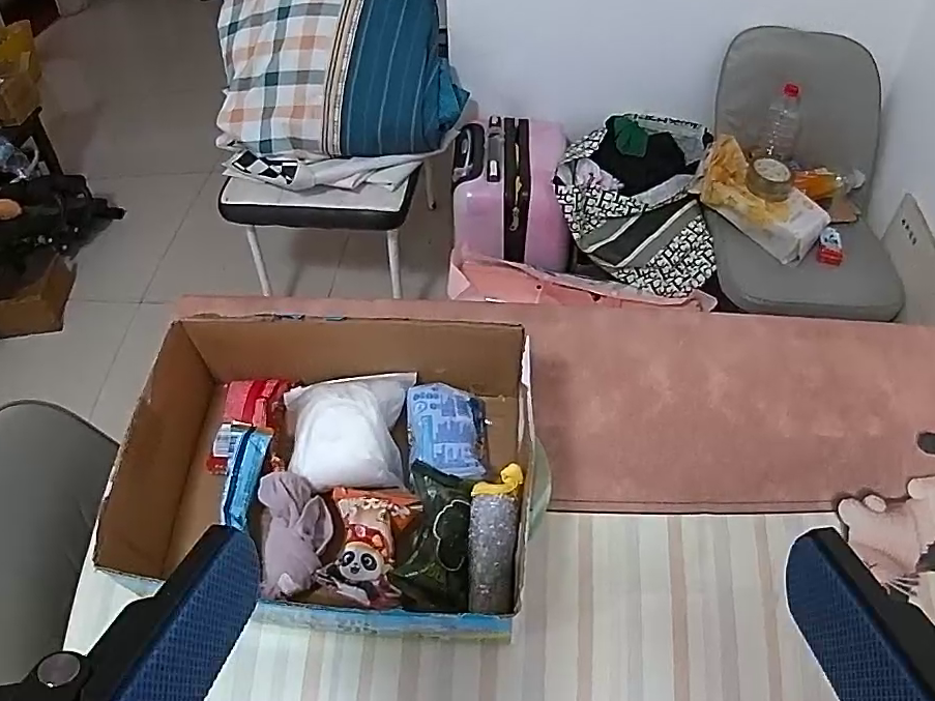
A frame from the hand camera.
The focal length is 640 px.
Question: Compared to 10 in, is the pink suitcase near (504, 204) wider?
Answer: no

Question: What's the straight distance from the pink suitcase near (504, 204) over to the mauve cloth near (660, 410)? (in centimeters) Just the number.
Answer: 67.6

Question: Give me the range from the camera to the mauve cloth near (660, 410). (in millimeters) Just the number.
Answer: 630

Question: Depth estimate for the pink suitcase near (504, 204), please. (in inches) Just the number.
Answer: 46.9

